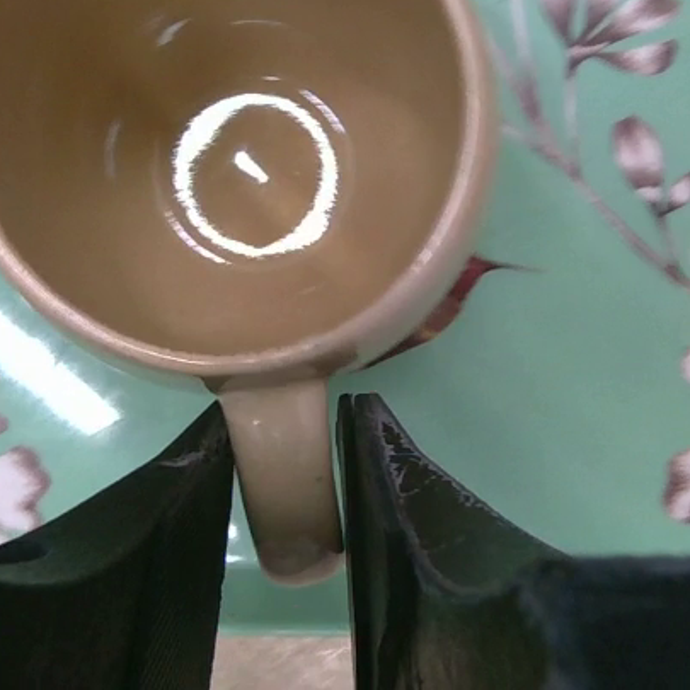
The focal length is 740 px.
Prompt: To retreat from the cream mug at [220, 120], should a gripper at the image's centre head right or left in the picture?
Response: right

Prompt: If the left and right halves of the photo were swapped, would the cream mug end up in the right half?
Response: yes

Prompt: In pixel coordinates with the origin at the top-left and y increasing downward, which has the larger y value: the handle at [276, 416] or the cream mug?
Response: the handle

